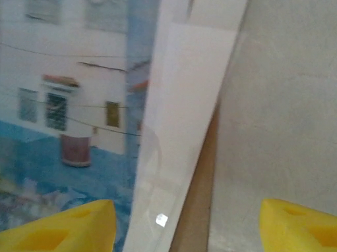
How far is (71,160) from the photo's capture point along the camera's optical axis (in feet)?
0.519

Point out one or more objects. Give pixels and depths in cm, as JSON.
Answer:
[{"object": "bare table", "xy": [316, 88], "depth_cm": 10.5}]

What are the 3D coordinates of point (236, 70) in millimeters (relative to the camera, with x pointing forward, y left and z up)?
(117, -31, 25)

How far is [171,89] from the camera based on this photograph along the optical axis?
0.129m

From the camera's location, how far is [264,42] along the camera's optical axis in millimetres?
111

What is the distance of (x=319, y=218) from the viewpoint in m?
0.072

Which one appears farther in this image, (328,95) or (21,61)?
(21,61)

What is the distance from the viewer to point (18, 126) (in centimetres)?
17.5

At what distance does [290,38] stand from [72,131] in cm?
12.6

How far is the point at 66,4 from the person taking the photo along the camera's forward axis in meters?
0.151

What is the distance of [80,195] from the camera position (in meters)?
0.158

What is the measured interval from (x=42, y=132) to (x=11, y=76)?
45mm

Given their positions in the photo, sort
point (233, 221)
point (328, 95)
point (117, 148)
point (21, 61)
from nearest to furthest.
1. point (328, 95)
2. point (233, 221)
3. point (117, 148)
4. point (21, 61)

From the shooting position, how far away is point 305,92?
0.350 ft

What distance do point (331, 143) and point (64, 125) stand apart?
0.141 meters

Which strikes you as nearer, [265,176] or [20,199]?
[265,176]

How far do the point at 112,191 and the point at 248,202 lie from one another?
7.4cm

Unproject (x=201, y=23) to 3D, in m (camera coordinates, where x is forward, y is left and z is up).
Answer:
(0.120, -0.015, 0.049)
